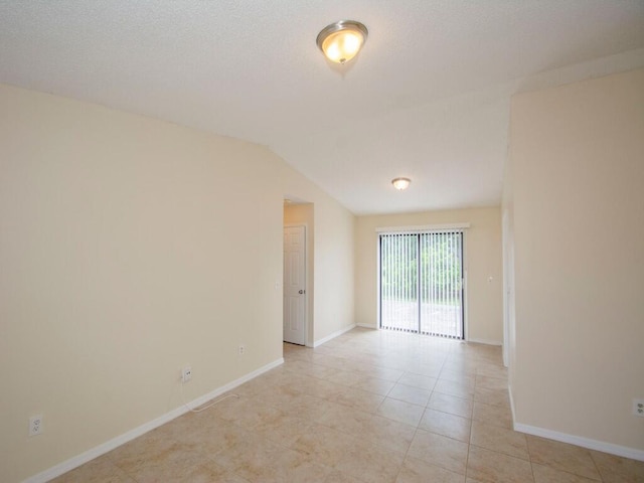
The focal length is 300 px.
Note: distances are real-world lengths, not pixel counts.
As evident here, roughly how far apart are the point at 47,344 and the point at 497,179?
513cm

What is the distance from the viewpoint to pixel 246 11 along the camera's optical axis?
1.59m

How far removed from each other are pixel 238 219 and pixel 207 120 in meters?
1.15

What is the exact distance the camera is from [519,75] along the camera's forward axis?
2281mm

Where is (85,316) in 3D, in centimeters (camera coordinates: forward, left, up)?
(225, 177, -56)

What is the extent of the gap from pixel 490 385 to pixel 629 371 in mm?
1516

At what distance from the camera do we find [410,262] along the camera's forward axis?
6.01 m

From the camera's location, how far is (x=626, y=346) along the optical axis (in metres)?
2.22

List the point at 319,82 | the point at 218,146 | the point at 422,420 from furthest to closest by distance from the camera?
1. the point at 218,146
2. the point at 422,420
3. the point at 319,82

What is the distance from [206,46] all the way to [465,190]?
4.12m

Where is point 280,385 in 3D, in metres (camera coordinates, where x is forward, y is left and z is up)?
(3.50, 0.49, -1.68)

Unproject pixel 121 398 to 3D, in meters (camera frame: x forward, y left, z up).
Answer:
(2.45, 1.64, -1.29)

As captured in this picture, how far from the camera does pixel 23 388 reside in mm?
1957

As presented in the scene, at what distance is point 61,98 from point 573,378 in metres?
4.39

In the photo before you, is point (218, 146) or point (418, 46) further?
point (218, 146)

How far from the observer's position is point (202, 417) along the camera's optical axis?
283 centimetres

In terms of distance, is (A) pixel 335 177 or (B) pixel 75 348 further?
(A) pixel 335 177

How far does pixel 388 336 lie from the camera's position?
5.70 m

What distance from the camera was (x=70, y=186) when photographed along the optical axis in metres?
2.19

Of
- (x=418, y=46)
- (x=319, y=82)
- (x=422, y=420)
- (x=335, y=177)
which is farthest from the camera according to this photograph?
(x=335, y=177)

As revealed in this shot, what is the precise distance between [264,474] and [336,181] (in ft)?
12.5

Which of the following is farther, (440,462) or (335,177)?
(335,177)

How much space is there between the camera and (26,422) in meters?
1.97
